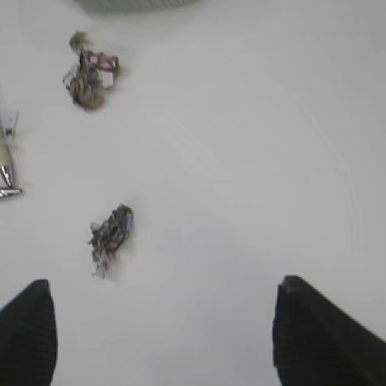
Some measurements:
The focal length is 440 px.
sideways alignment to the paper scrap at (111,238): 33 millimeters to the left.
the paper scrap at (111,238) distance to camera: 317 millimeters.
